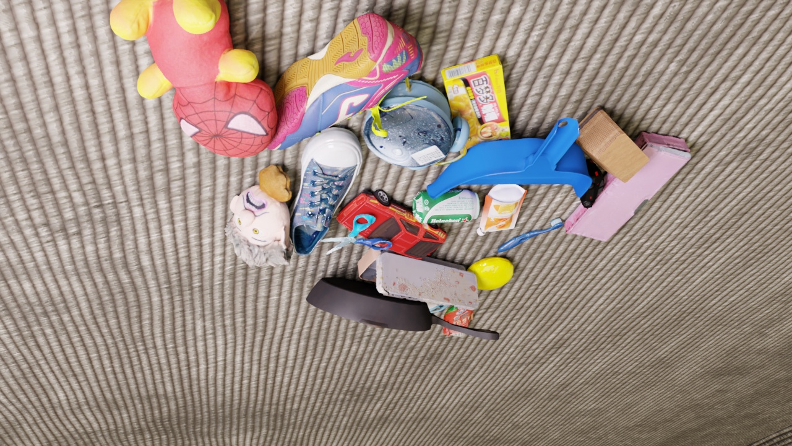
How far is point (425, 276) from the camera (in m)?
0.993
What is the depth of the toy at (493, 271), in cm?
110.7
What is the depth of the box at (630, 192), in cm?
95.0
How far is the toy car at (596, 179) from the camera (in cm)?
92.4
